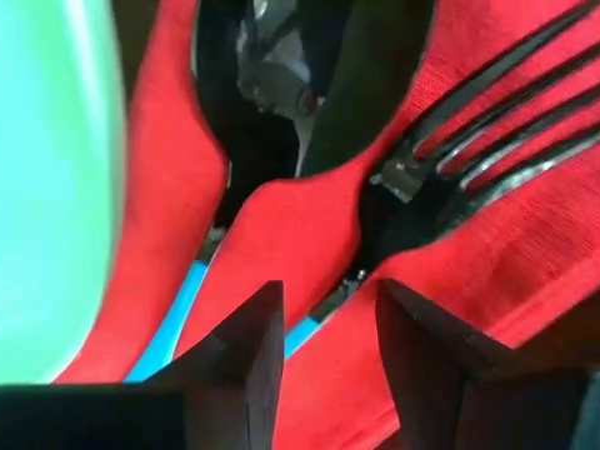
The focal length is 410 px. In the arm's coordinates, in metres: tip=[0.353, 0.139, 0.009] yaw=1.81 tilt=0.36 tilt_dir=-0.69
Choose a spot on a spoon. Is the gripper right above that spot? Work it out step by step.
Spoon: pixel (256, 75)
Spot straight below the gripper: (333, 290)
Offset right in the picture ≈ -0.019 m
Offset up in the picture ≈ 0.055 m
Picture right, in the arm's axes = (cos(yaw), sin(yaw)) = (cos(1.81), sin(1.81)) = (-0.237, 0.972)
Picture up, in the arm's axes = (-sin(yaw), cos(yaw)) = (-0.972, -0.237)
Move = offset right × picture right + offset up × picture up = -0.019 × (-0.237, 0.972) + 0.055 × (-0.972, -0.237) = (-0.049, -0.032) m
Target = tip + move = (0.353, 0.139) + (-0.049, -0.032) = (0.304, 0.107) m
Length of the move = √((-0.049)² + (-0.032)²) = 0.059 m
Lined up (within 0.02 m)? 0.059 ≥ 0.02, so no
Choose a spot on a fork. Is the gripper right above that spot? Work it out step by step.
Fork: pixel (470, 138)
Spot straight below the gripper: (333, 290)
Offset right in the picture ≈ 0.025 m
Offset up in the picture ≈ 0.045 m
Picture right, in the arm's axes = (cos(yaw), sin(yaw)) = (cos(1.81), sin(1.81)) = (-0.237, 0.972)
Picture up, in the arm's axes = (-sin(yaw), cos(yaw)) = (-0.972, -0.237)
Move = offset right × picture right + offset up × picture up = 0.025 × (-0.237, 0.972) + 0.045 × (-0.972, -0.237) = (-0.050, 0.014) m
Target = tip + move = (0.353, 0.139) + (-0.050, 0.014) = (0.303, 0.153) m
Length of the move = √((-0.050)² + 0.014²) = 0.052 m
Lined up (within 0.02 m)? 0.052 ≥ 0.02, so no
